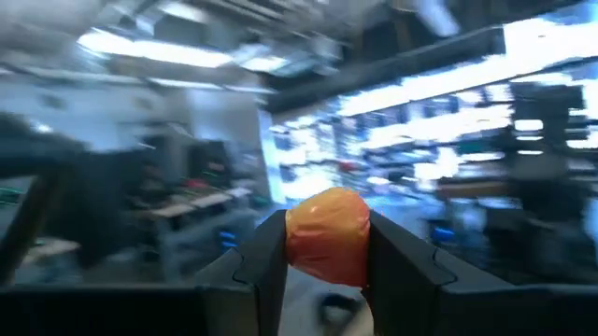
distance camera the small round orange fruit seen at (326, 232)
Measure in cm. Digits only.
8
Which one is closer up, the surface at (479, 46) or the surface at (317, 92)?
surface at (479, 46)
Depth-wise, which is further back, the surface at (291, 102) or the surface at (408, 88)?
surface at (291, 102)
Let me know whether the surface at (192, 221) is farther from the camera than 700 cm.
no
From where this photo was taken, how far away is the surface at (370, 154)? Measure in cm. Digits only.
401
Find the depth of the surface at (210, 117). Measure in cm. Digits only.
413
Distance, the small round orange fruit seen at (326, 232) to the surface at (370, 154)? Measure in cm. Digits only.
404
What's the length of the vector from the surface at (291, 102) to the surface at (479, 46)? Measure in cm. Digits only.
243
